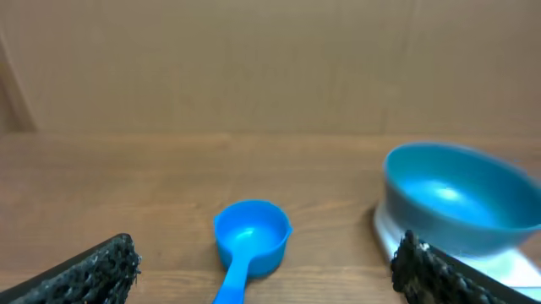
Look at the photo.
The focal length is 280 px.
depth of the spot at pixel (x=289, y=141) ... 61 cm.
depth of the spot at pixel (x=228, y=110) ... 62 cm.
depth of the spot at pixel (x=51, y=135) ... 61 cm.
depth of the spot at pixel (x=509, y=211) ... 33 cm.
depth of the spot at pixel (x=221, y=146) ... 59 cm.
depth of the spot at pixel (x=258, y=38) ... 55 cm.
